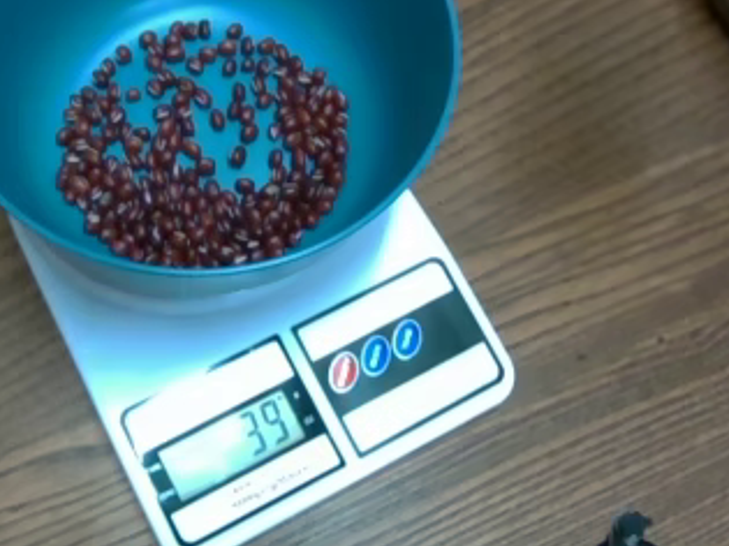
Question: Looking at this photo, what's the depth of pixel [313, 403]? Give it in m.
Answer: 0.29

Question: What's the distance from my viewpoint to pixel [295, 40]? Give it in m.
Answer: 0.32

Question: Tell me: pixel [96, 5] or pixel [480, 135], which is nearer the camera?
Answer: pixel [96, 5]

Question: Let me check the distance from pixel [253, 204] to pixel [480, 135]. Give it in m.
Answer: 0.13

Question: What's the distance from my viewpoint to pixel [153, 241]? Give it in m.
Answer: 0.27

